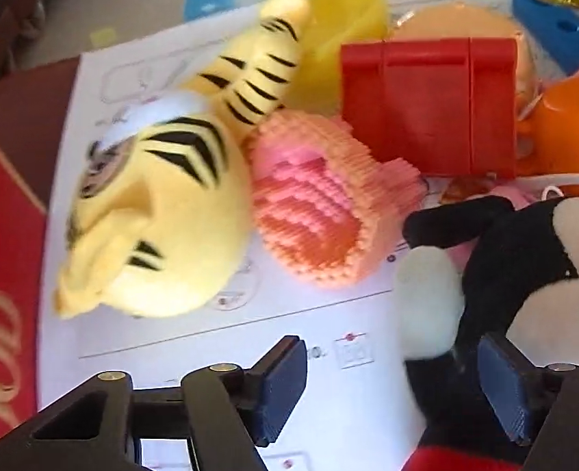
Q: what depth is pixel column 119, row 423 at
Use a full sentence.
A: Pixel column 119, row 423 appears at a camera distance of 3.1 in.
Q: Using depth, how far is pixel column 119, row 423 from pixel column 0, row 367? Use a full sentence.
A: Pixel column 119, row 423 and pixel column 0, row 367 sit about 8.5 in from each other.
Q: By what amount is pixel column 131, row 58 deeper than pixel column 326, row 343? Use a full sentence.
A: Behind pixel column 326, row 343, at a greater camera distance, sits pixel column 131, row 58, by 6.1 in.
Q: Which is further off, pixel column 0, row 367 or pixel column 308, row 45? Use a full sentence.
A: Of pixel column 0, row 367 and pixel column 308, row 45, the more distant from the viewpoint is pixel column 308, row 45.
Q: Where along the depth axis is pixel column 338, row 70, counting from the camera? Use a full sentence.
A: Seen from the camera, pixel column 338, row 70 lies at a depth of 11.5 in.
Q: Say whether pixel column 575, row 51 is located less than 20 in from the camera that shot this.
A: Yep.
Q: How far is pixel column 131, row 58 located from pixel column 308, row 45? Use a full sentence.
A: Measured point to point, pixel column 131, row 58 and pixel column 308, row 45 are 7.7 in apart.
